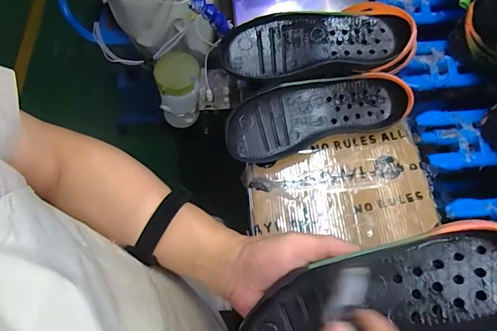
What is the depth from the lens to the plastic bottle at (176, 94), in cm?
67.2
